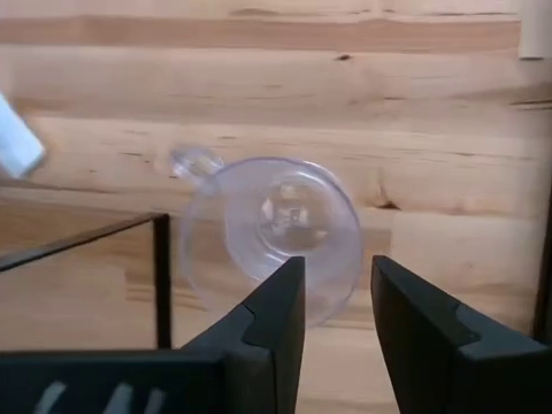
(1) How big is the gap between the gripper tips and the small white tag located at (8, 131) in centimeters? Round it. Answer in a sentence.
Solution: From the fingertips, the distance to the small white tag located at (8, 131) comes to 25 cm.
